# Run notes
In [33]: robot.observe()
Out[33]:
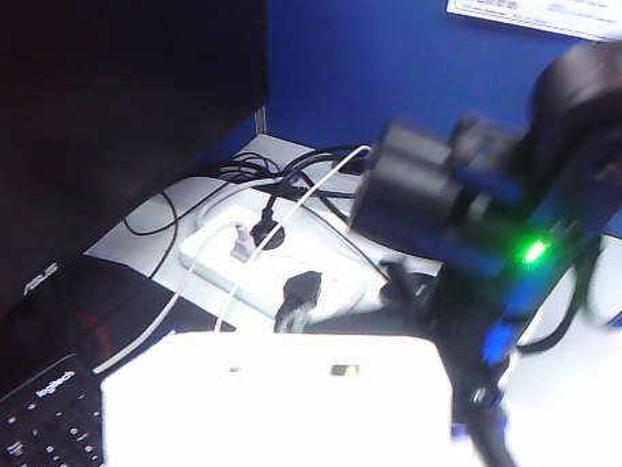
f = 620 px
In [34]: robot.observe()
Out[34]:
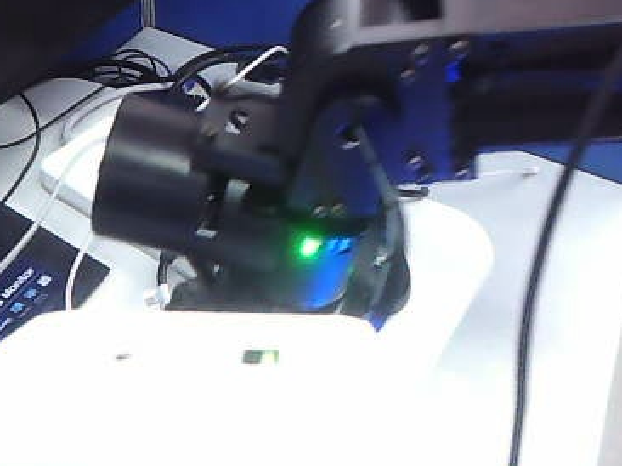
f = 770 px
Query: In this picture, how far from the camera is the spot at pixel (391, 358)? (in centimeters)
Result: 56.1 centimeters
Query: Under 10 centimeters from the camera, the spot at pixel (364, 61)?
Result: no
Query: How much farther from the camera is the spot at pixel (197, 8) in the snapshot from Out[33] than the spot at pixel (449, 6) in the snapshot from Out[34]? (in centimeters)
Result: 23.0 centimeters
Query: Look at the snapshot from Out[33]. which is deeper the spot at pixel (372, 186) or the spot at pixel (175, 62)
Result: the spot at pixel (175, 62)
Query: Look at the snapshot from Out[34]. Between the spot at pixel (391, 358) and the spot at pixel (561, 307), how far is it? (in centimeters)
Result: 19.1 centimeters
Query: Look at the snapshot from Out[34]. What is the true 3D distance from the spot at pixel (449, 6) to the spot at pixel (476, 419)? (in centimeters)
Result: 39.8 centimeters
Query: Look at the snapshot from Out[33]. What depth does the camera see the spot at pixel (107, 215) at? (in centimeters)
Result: 47.8 centimeters
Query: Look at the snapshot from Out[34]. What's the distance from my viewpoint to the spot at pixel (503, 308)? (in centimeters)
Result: 66.0 centimeters
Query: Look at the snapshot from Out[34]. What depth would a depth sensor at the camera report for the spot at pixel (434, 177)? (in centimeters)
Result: 27.6 centimeters
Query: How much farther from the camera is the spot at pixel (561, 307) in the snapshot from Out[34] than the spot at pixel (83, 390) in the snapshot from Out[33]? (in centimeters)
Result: 15.9 centimeters
